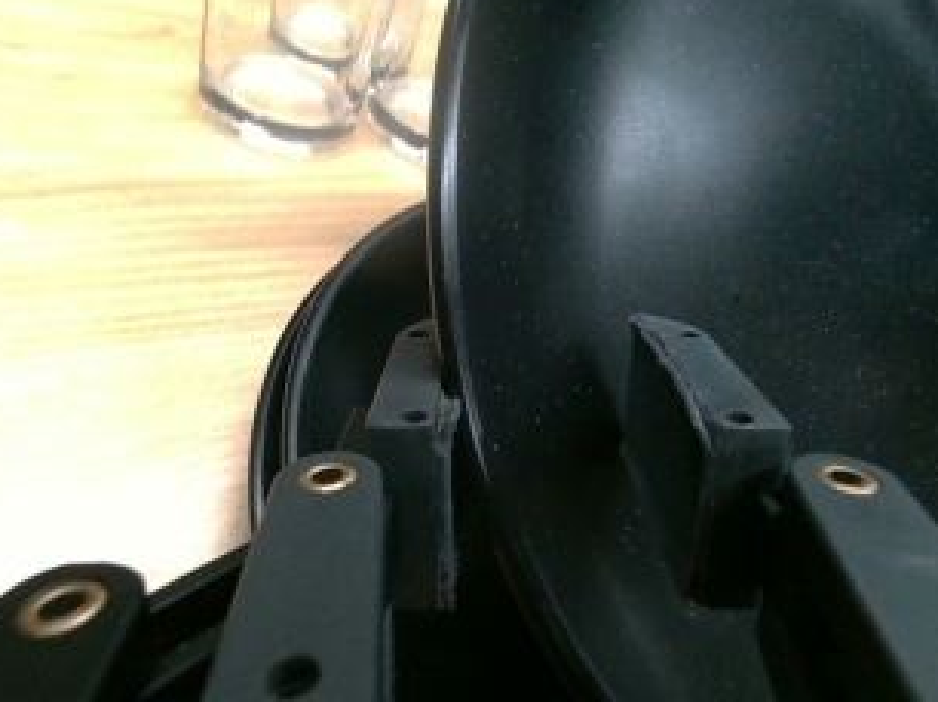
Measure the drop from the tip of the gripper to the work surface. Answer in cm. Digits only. 5.9
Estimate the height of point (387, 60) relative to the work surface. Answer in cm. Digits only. 3.4
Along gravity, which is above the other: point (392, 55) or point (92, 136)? point (392, 55)
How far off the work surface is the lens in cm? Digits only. 13.3
